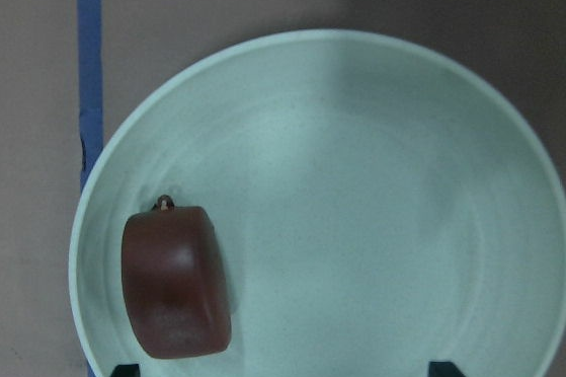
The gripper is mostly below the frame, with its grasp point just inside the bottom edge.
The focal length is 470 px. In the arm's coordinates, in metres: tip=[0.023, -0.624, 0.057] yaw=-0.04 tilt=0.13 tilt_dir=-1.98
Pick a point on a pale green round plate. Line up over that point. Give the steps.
Pale green round plate: at (380, 196)
Spot straight below the gripper: (277, 305)
Error right in the picture ≈ 0.043 m
Error up in the picture ≈ 0.051 m
Picture right, in the arm's axes = (cos(yaw), sin(yaw)) = (cos(-0.04), sin(-0.04)) = (0.999, -0.040)
Picture up, in the arm's axes = (-sin(yaw), cos(yaw)) = (0.040, 0.999)
Move = error right * picture right + error up * picture up = 0.043 * (0.999, -0.040) + 0.051 * (0.040, 0.999) = (0.045, 0.049) m
Goal = tip + move = (0.023, -0.624) + (0.045, 0.049) = (0.068, -0.575) m
Distance to move = sqrt(0.045^2 + 0.049^2) = 0.067 m
Lined up already (within 0.02 m)? 0.067 >= 0.02, so no
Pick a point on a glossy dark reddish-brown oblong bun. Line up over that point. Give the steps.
Glossy dark reddish-brown oblong bun: at (171, 259)
Spot straight below the gripper: (277, 305)
Error right in the picture ≈ -0.040 m
Error up in the picture ≈ 0.033 m
Picture right, in the arm's axes = (cos(yaw), sin(yaw)) = (cos(-0.04), sin(-0.04)) = (0.999, -0.040)
Picture up, in the arm's axes = (-sin(yaw), cos(yaw)) = (0.040, 0.999)
Move = error right * picture right + error up * picture up = -0.040 * (0.999, -0.040) + 0.033 * (0.040, 0.999) = (-0.039, 0.035) m
Goal = tip + move = (0.023, -0.624) + (-0.039, 0.035) = (-0.016, -0.589) m
Distance to move = sqrt((-0.039)^2 + 0.035^2) = 0.052 m
Lined up already (within 0.02 m)? 0.052 >= 0.02, so no
